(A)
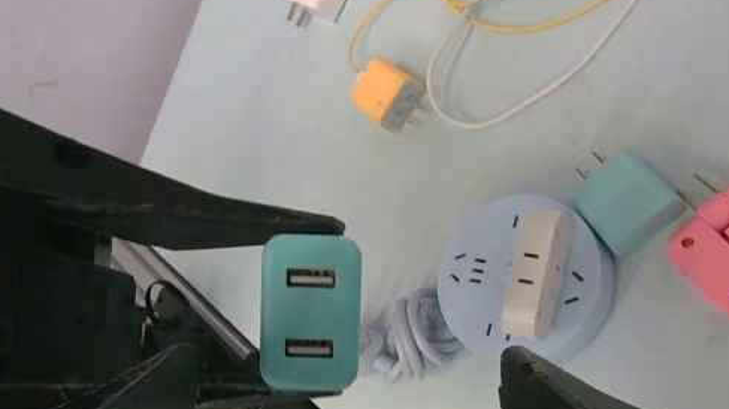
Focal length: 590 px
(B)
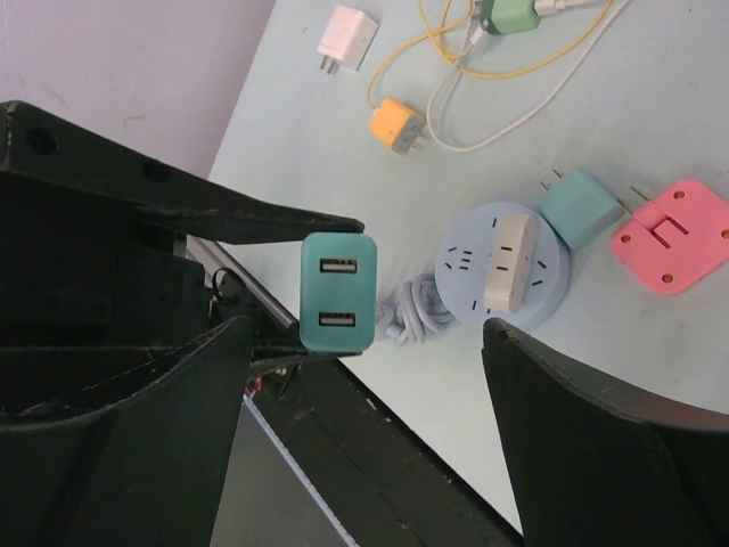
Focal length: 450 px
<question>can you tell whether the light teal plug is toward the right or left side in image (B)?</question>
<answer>Right</answer>
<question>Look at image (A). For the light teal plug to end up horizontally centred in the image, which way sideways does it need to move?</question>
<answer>Left</answer>
